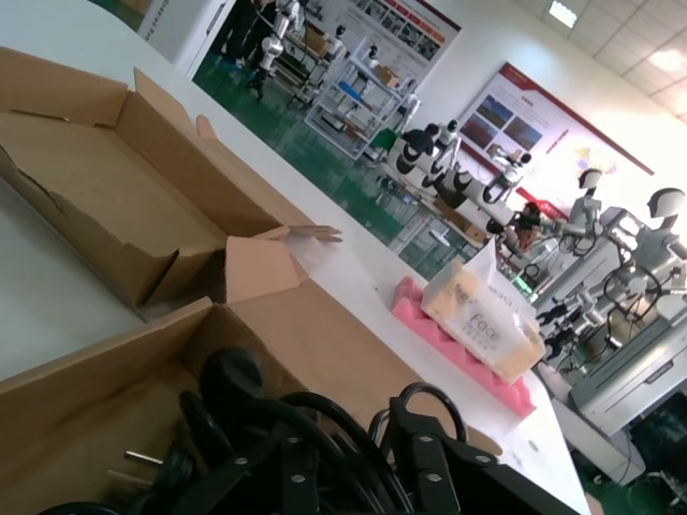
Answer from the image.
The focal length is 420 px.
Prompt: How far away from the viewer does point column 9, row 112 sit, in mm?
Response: Depth: 363mm.

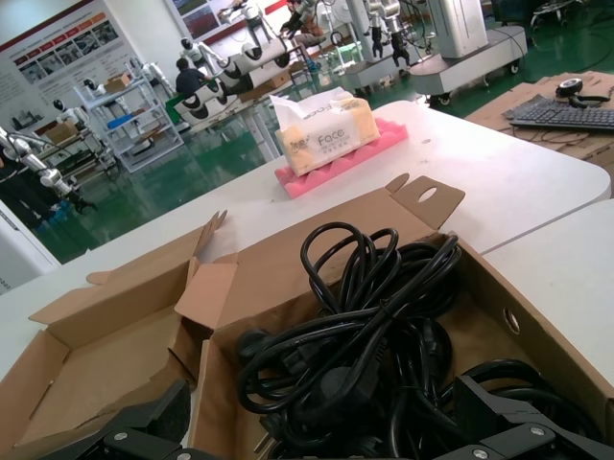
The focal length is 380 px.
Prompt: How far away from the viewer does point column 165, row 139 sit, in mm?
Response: Depth: 5784mm.

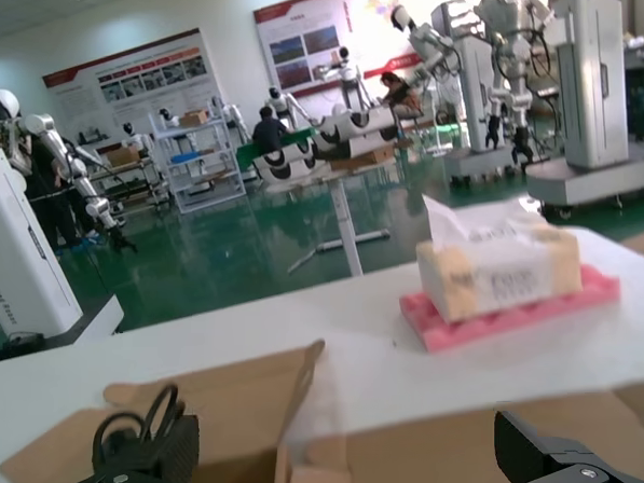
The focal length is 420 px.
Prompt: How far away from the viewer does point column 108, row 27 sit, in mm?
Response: Depth: 5497mm.

